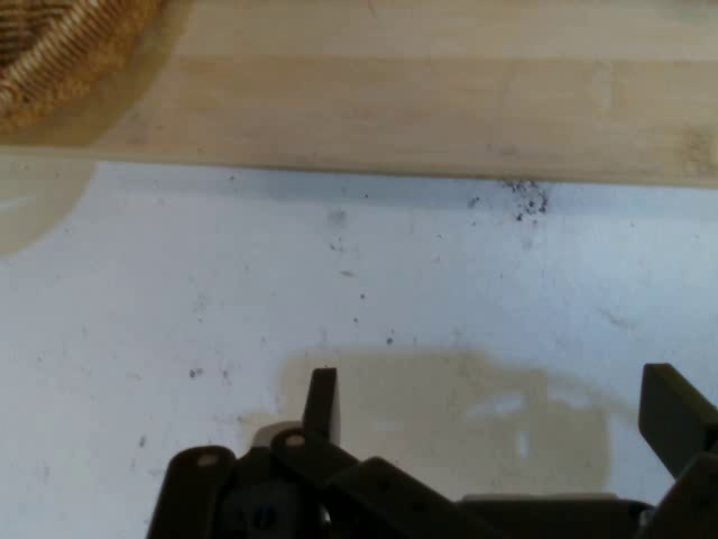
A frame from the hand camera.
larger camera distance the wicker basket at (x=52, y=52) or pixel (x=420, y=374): Pixel (x=420, y=374).
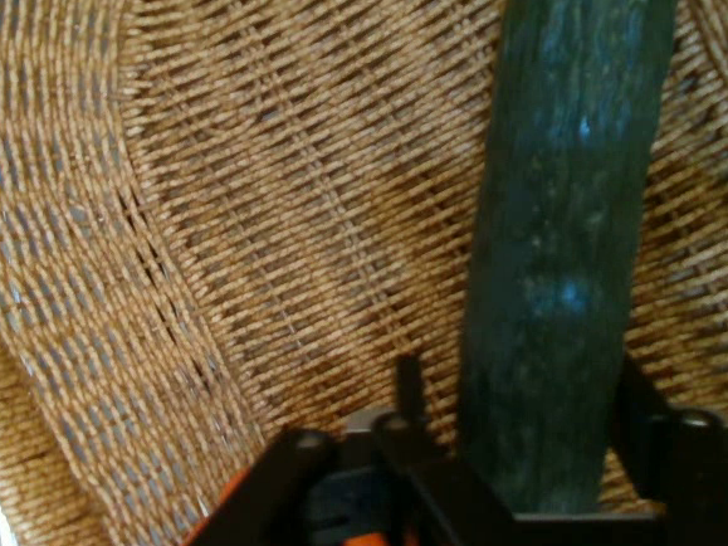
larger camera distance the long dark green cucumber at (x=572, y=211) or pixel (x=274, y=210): Pixel (x=274, y=210).
